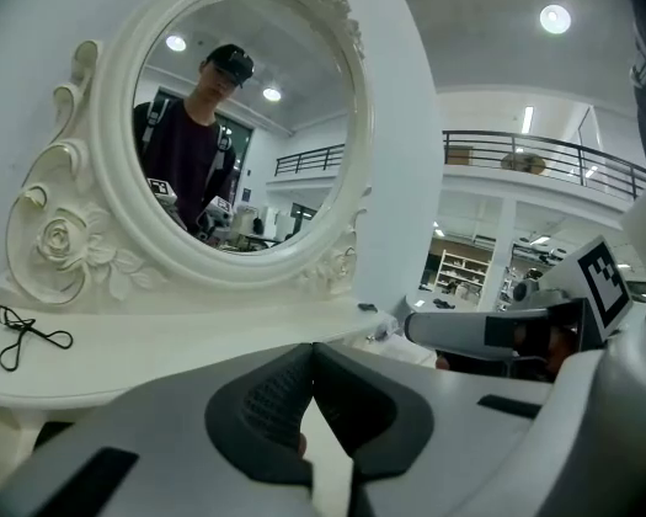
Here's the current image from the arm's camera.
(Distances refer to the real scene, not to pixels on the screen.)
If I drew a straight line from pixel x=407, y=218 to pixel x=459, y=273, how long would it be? about 205.7 inches
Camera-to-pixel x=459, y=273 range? about 186.0 inches
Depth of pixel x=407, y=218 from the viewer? about 34.6 inches
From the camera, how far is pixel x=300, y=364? about 3.7 inches
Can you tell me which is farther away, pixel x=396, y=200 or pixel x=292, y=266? pixel x=396, y=200
